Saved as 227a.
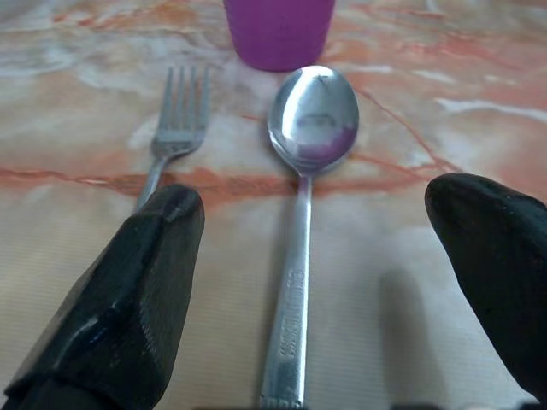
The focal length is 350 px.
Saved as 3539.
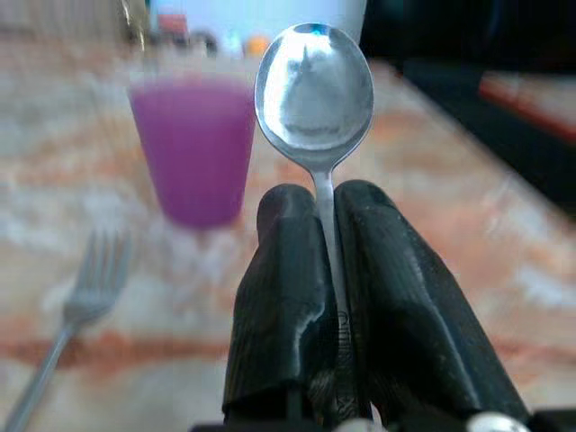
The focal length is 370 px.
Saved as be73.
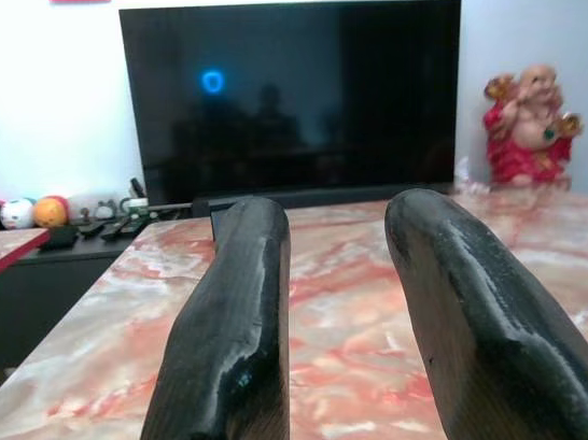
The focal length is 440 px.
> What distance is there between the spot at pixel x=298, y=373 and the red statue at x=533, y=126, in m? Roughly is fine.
1.40
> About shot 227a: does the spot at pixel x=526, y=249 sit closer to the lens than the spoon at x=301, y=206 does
Yes
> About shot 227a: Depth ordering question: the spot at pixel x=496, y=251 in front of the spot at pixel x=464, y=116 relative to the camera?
Yes
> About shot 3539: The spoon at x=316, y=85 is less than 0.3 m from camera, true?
Yes
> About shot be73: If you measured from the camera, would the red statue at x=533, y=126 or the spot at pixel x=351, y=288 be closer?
spot at pixel x=351, y=288
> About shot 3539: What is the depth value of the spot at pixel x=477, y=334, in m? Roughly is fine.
0.06
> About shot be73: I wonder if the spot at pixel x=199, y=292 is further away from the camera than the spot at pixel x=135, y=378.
No
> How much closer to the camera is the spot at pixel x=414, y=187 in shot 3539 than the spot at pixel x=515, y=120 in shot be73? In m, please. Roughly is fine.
1.13
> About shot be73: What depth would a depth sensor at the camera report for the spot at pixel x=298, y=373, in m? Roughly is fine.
0.35
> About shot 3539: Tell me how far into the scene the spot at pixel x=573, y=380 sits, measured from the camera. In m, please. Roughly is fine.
0.16
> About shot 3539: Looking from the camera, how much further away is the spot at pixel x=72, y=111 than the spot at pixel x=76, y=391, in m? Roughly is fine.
0.26
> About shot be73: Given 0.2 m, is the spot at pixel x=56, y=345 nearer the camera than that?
No
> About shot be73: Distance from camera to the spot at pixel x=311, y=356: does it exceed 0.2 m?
Yes
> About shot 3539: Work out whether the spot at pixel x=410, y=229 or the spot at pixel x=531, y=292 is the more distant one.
spot at pixel x=531, y=292
